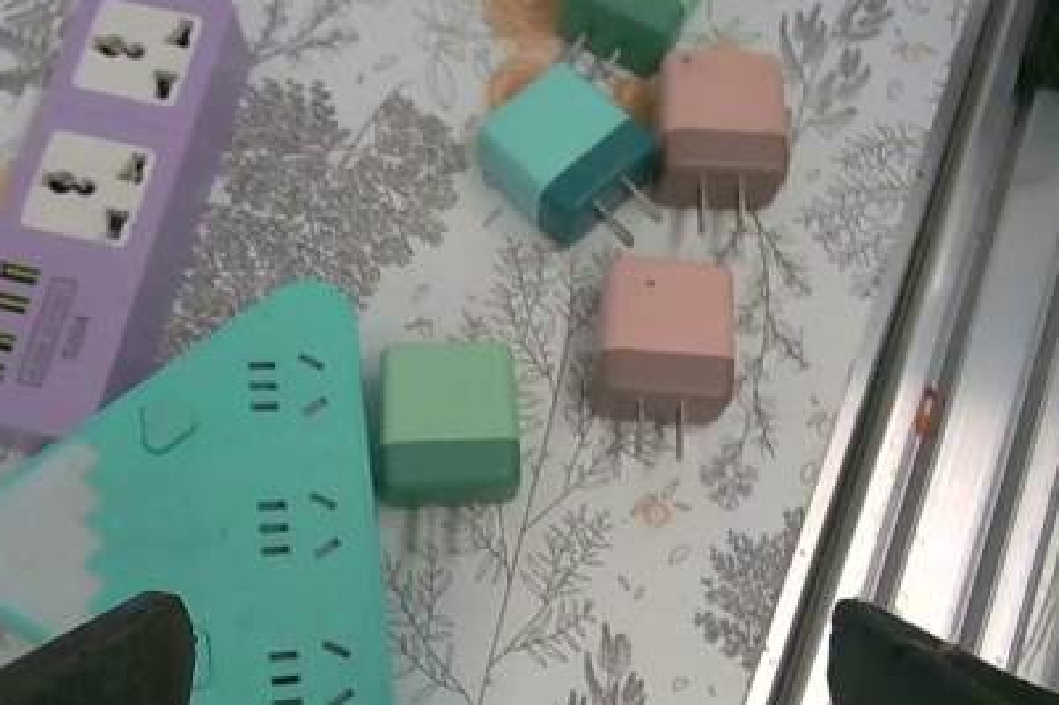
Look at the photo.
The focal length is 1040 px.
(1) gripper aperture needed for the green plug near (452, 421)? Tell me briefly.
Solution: Approximately 4.4 cm.
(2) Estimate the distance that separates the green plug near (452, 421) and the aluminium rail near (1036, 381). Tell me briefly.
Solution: My estimate is 19.9 cm.
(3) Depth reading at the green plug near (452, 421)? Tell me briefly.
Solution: It's about 30.5 cm away.
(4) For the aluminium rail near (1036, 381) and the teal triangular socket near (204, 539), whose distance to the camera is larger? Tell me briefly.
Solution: Probably the aluminium rail.
